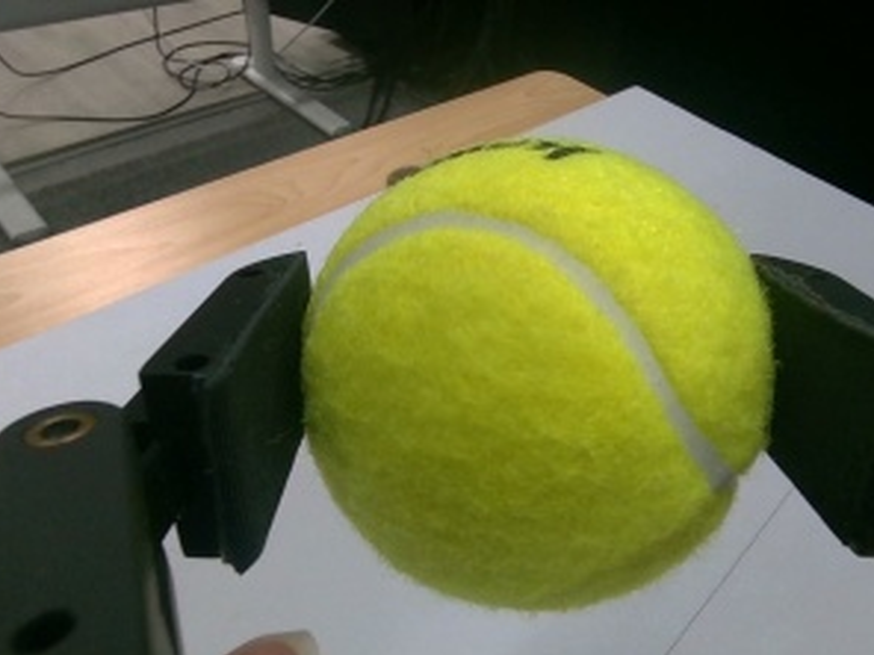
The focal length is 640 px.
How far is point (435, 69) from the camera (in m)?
1.789
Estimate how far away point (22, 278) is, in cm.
36.4
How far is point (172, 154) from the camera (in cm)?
161.2
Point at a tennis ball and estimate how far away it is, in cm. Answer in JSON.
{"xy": [538, 364], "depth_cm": 7.8}
